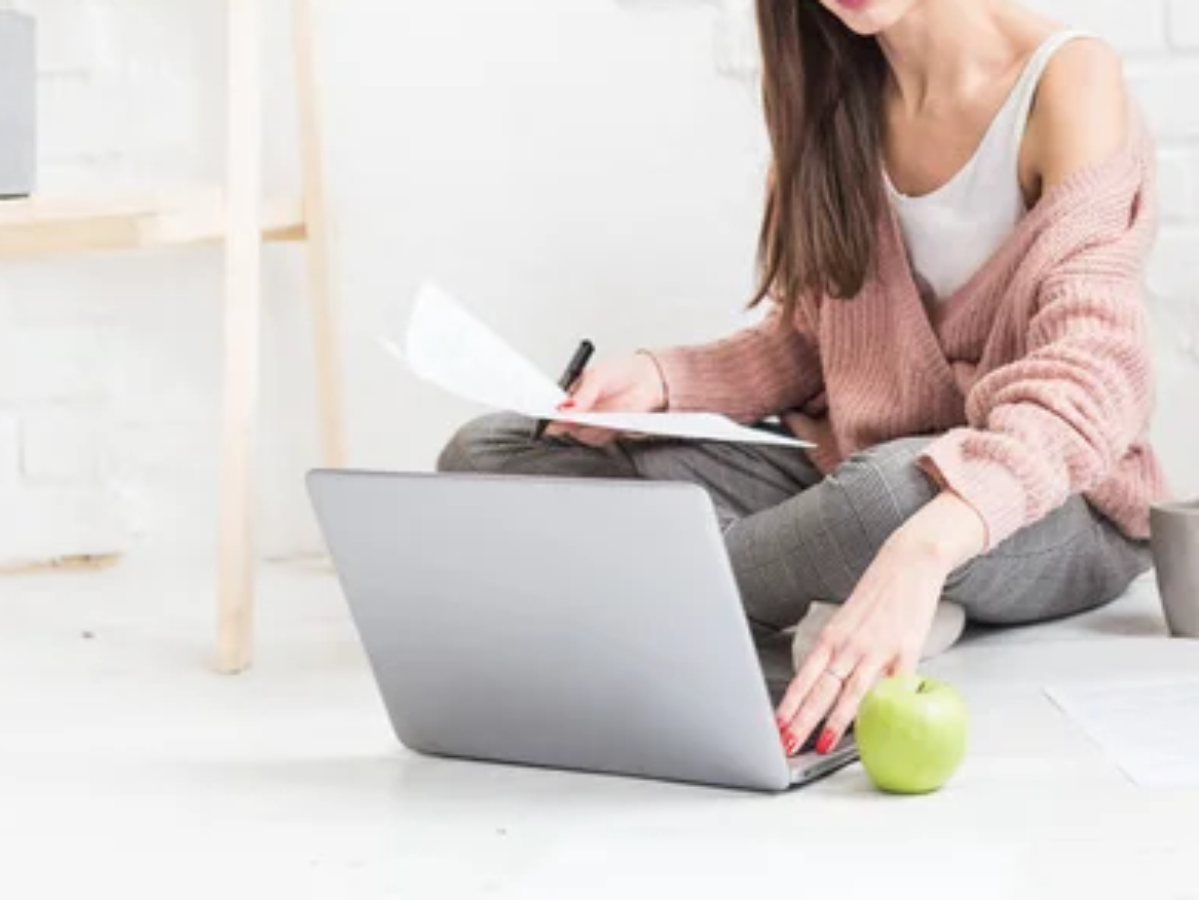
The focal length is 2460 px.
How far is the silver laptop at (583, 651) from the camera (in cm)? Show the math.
Edge pixels: (309, 476), (854, 760)
Actual size ≈ 41.6 cm
Size in pixels = √((854 − 309)² + (760 − 476)²) = 615 px
Distance from the camera = focal length × actual size ÷ size in pixels = 2460 × 41.6 ÷ 615 = 166.4 cm
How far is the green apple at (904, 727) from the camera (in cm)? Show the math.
Edge pixels: (911, 675), (911, 795)
Actual size ≈ 7.9 cm
Size in pixels = 795 − 675 = 120 px
Distance from the camera = focal length × actual size ÷ size in pixels = 2460 × 7.9 ÷ 120 = 161.9 cm
